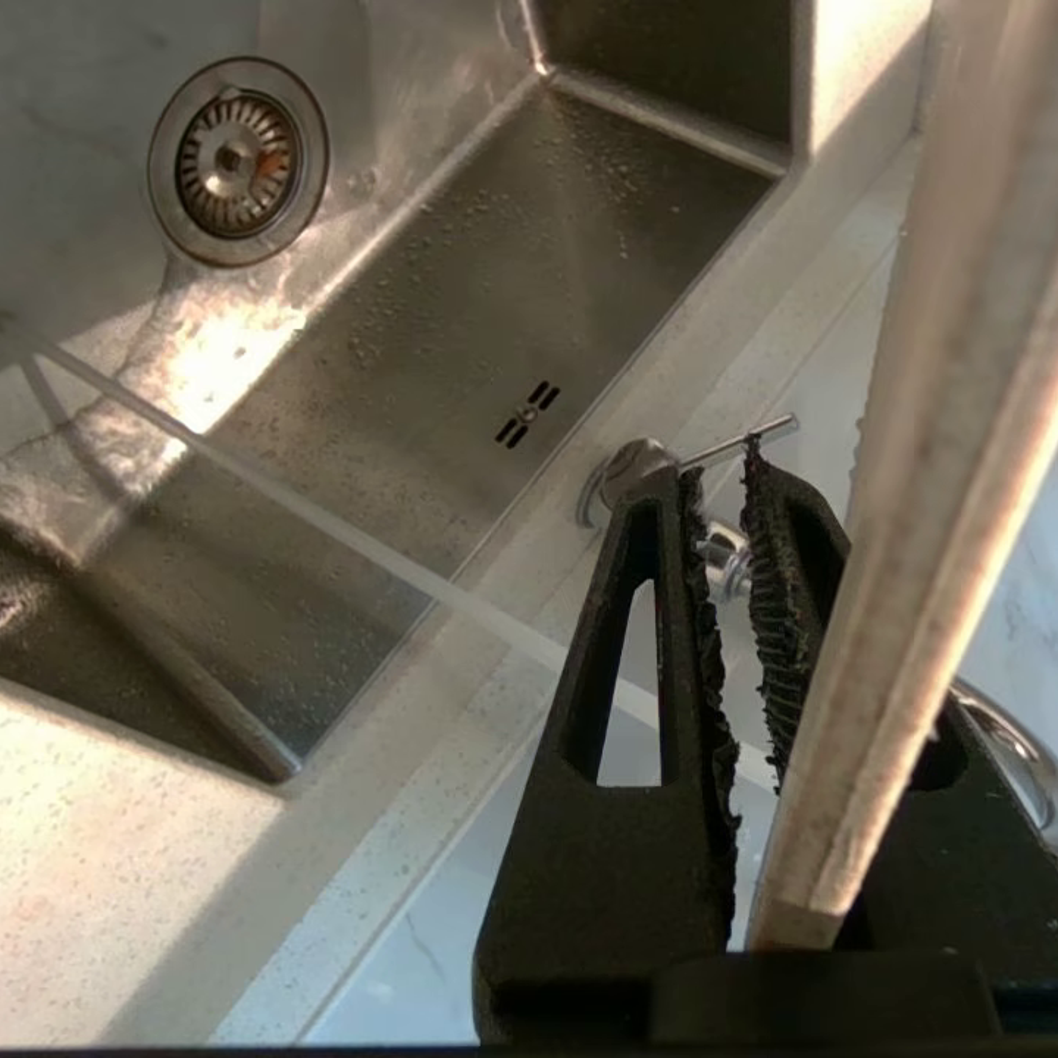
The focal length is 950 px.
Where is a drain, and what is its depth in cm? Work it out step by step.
Pixel: (237, 149)
Endpoints: (220, 265), (255, 59)
Size in pixels = √((255 - 220)² + (265 - 59)²) = 209 px
Physical size ≈ 11.5 cm
Depth = focal length × physical size / size in pixels = 950 × 11.5 / 209 = 52.3 cm
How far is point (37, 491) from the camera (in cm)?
52.2
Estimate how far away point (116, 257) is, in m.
0.500
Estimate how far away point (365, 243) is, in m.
0.629
